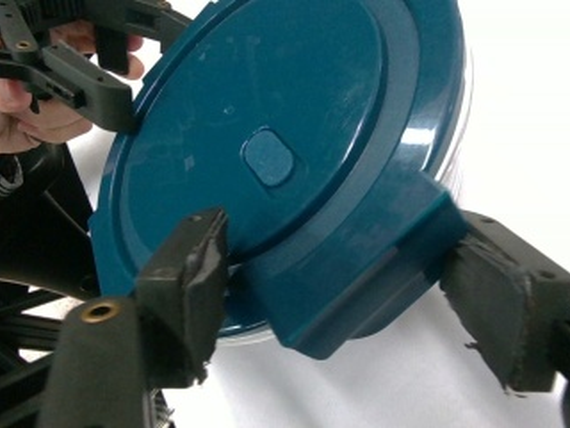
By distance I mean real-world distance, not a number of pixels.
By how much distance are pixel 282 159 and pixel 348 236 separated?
0.03 m

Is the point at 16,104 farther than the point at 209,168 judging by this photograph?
Yes

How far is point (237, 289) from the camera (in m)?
0.09

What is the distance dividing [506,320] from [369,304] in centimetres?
2.6

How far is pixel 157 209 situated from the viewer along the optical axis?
0.13 meters

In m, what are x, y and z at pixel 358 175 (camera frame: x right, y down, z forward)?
(0.016, -0.008, 0.084)

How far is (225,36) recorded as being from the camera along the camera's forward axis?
15.6 cm

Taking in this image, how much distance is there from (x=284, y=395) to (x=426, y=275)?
0.322 feet

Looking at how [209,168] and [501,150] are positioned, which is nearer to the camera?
[209,168]

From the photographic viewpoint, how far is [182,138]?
0.14m

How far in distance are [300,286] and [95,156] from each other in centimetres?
31.9

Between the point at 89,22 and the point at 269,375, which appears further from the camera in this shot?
the point at 89,22

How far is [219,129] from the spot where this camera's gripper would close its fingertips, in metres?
0.05

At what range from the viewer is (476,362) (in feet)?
0.41

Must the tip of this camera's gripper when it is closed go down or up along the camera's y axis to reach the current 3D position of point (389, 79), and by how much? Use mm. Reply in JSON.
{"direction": "up", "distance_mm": 38}

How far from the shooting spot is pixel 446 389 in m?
0.13

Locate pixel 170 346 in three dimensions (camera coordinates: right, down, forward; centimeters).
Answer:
(-1.9, 2.3, 6.7)

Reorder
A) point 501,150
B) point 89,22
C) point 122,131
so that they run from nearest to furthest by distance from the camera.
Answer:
point 501,150 → point 122,131 → point 89,22

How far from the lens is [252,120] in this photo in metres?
0.12

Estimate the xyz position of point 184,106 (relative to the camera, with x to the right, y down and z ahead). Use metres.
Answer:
(-0.040, -0.043, 0.155)

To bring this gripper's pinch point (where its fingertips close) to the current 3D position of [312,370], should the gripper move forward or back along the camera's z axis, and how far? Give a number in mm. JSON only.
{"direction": "forward", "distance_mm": 43}

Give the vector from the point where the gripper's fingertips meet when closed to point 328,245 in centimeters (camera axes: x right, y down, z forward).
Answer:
(-0.5, 0.0, -3.0)

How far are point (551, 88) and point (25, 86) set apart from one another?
0.23 meters

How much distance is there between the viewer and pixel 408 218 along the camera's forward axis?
0.238ft

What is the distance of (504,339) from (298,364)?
105 mm

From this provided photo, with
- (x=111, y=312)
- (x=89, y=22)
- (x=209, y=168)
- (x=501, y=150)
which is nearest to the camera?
(x=111, y=312)

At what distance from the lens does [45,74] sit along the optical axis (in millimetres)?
164
